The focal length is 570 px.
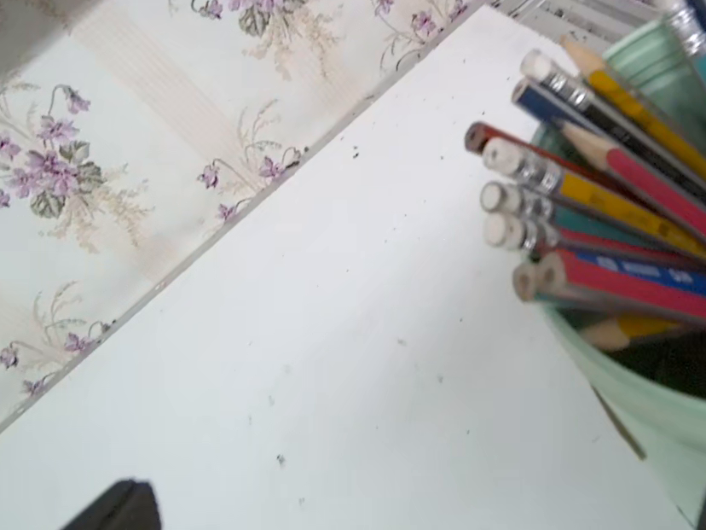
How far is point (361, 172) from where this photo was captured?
0.44m

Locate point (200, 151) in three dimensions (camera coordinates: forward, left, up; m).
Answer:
(0.515, 0.130, 0.096)

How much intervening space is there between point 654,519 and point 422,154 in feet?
0.85

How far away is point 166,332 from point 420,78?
0.916 ft

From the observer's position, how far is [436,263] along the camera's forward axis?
35.5 cm

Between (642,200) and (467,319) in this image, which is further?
(467,319)

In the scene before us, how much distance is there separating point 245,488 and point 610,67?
302 mm

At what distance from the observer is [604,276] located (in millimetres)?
113

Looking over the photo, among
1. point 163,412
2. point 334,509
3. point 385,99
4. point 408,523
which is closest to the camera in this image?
point 408,523

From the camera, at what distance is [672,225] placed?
0.14m

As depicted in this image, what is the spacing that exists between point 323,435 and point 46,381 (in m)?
0.36

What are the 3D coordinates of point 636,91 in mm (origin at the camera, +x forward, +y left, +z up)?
(141, -76, 43)

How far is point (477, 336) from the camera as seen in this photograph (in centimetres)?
31.3

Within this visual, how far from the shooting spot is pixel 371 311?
1.202 feet

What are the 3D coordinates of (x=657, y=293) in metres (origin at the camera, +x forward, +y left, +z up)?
(0.121, -0.067, -0.006)

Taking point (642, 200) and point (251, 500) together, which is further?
point (251, 500)

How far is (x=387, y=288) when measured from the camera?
36.8cm

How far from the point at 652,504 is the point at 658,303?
0.14 m

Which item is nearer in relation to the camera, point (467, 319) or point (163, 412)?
point (467, 319)

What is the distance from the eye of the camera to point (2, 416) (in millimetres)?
593

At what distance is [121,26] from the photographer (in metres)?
0.44

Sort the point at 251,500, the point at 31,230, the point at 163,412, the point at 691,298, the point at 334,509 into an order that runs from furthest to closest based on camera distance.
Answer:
the point at 31,230 → the point at 163,412 → the point at 251,500 → the point at 334,509 → the point at 691,298

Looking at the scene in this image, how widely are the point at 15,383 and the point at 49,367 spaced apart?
0.03m
